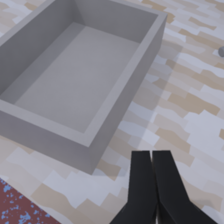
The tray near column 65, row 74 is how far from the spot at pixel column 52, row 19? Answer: About 5.3 cm
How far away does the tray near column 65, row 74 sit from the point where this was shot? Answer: About 21.4 cm
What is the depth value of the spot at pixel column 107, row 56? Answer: About 22.9 cm
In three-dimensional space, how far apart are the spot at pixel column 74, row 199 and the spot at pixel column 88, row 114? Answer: About 6.1 cm
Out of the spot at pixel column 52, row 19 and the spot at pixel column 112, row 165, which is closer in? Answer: The spot at pixel column 112, row 165
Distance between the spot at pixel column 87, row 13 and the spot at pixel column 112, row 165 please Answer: About 15.1 cm
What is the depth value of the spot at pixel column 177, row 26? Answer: About 26.6 cm
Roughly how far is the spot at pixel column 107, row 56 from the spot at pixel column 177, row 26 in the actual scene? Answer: About 9.3 cm
